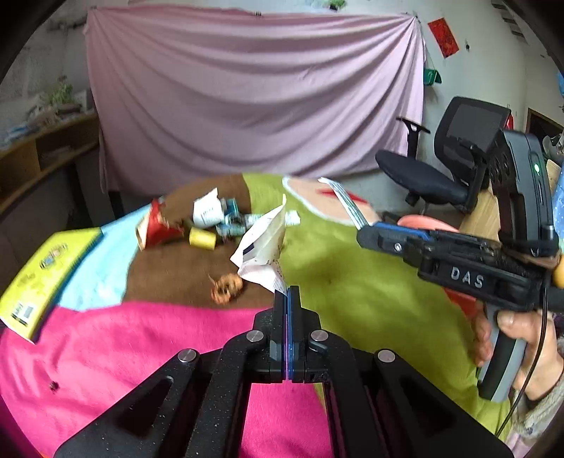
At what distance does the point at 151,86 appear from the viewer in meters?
0.65

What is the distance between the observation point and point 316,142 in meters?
1.06

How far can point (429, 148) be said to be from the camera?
1250 millimetres

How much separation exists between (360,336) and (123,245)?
279 mm

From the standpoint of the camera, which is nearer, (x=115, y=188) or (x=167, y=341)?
(x=167, y=341)

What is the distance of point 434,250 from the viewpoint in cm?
10.0

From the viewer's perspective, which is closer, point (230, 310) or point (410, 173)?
point (230, 310)

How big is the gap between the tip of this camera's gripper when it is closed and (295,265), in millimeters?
88

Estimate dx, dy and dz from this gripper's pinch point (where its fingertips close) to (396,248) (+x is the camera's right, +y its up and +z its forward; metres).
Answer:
(0.080, 0.027, 0.007)

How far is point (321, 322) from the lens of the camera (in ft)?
0.52

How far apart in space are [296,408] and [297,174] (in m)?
1.13

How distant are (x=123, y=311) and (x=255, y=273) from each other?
0.13 m

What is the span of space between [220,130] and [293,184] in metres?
0.73

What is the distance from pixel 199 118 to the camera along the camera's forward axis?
0.83 m

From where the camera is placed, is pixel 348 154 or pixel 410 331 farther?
pixel 348 154

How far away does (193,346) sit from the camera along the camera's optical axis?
133mm

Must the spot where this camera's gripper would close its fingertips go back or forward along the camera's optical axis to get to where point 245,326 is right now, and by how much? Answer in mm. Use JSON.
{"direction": "forward", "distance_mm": 22}

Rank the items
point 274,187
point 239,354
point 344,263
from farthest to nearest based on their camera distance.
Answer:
point 274,187 → point 344,263 → point 239,354

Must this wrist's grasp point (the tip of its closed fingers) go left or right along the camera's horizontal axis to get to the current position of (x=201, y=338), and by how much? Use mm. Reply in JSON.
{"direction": "left", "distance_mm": 59}

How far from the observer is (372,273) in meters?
0.21

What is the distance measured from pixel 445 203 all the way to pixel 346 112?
694 millimetres

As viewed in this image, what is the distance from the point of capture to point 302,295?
181mm

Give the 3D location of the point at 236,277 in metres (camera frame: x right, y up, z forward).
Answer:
(-0.041, -0.036, 0.187)

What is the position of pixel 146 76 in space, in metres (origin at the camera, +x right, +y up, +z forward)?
(-0.608, 0.716, 0.615)

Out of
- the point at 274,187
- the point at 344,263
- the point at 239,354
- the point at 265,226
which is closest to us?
the point at 239,354

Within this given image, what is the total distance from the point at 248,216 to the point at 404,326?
0.23m

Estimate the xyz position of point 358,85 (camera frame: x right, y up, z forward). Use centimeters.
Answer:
(41.6, 83.8, 92.7)
